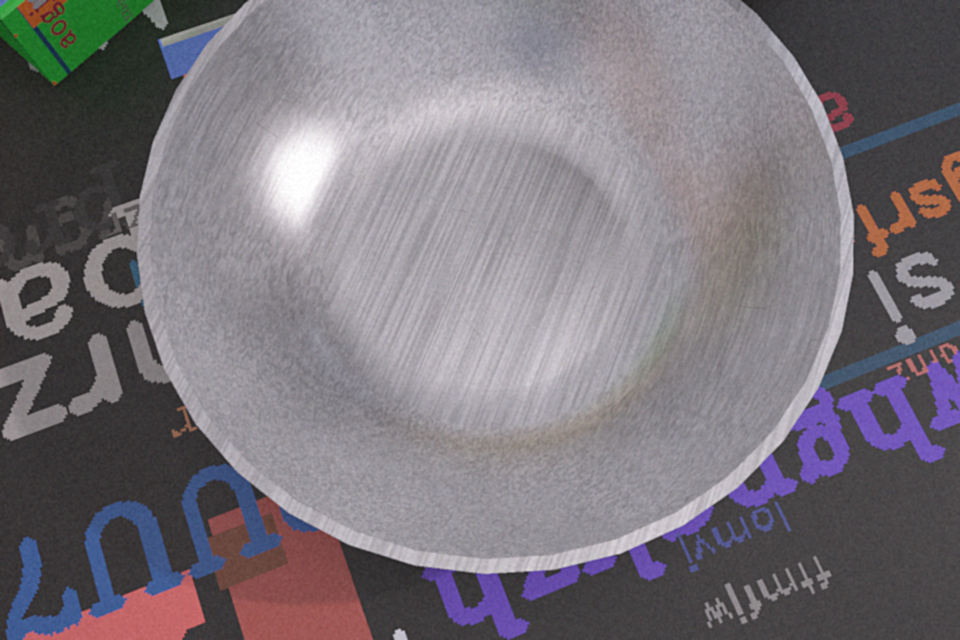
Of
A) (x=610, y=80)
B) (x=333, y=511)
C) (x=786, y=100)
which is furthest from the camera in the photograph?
(x=610, y=80)

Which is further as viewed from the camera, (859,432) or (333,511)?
(859,432)

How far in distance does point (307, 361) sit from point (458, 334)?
0.134 feet

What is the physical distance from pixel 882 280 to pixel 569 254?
8.8 cm

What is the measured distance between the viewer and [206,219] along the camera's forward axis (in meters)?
0.247

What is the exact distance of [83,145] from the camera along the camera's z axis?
0.283m

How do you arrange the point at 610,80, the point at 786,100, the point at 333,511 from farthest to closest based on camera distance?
the point at 610,80 > the point at 786,100 > the point at 333,511

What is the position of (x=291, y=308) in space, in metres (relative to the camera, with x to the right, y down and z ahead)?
(-0.050, -0.003, 0.257)

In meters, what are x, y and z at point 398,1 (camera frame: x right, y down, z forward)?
(-0.023, -0.088, 0.267)

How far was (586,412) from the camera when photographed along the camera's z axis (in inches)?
9.93

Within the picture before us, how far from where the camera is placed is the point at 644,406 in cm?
24.7

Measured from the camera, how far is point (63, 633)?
243 millimetres

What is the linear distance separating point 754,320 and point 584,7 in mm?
99

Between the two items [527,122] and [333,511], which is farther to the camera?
[527,122]

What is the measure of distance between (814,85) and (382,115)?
12.9 cm

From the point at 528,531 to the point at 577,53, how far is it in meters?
0.136

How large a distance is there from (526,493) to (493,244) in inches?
2.86

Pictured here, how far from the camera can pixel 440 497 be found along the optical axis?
0.232 meters

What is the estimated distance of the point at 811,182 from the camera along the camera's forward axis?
0.240 m

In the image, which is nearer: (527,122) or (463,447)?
(463,447)

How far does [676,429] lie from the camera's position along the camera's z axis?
23.7cm

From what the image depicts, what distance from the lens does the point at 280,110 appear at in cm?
26.3

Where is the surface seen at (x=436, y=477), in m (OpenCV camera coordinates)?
(-0.011, 0.039, 0.238)
